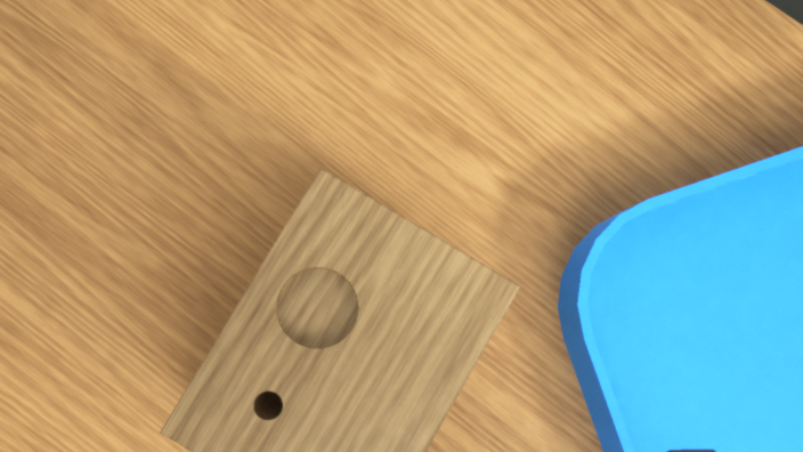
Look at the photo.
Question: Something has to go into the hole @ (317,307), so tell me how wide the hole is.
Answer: ~24mm.

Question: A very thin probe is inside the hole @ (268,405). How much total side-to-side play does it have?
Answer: ~8mm.

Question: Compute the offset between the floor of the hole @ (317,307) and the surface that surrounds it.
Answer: ~4mm.

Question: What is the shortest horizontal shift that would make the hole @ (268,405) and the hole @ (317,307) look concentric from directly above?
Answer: ~31mm.

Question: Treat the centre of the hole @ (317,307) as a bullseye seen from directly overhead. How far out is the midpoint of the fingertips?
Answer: ~43mm.

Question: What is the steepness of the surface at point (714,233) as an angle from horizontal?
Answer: ~0 degrees.

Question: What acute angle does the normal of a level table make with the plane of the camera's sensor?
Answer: ~80 degrees.

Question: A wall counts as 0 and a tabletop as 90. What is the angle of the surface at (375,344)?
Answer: ~90 degrees.

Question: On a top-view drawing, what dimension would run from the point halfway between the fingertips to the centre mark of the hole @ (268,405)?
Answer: ~40mm.

